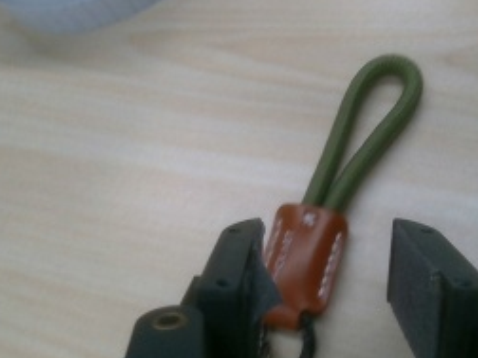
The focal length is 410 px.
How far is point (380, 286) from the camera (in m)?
0.14
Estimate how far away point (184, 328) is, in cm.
6.6
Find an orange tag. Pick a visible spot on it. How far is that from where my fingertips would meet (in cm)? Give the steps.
Where the fingertips would meet: at (322, 247), depth: about 11.2 cm
Orange tag: at (312, 228), depth: about 14.0 cm
Ahead = object depth - fingertip depth = 14.0 - 11.2 = 2.8 cm
Right of the fingertips: about -0.1 cm
Down from the fingertips: about -0.5 cm
Total distance = sqrt(ahead^2 + right^2 + down^2) = sqrt(2.8^2 + (-0.1)^2 + (-0.5)^2) = 2.8 cm
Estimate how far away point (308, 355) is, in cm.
13.5
